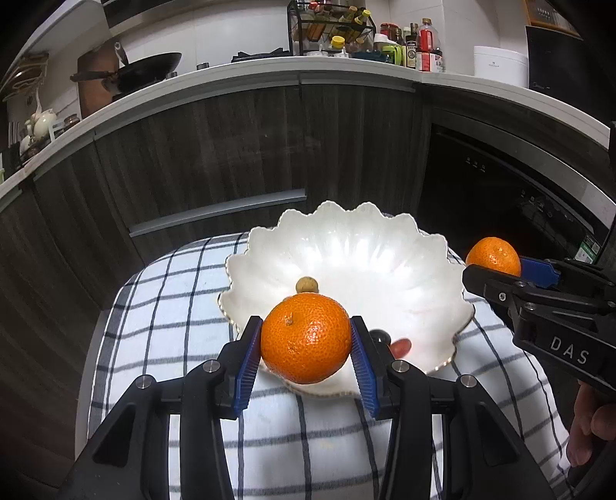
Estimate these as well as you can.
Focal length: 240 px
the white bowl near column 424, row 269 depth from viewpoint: 29.2 centimetres
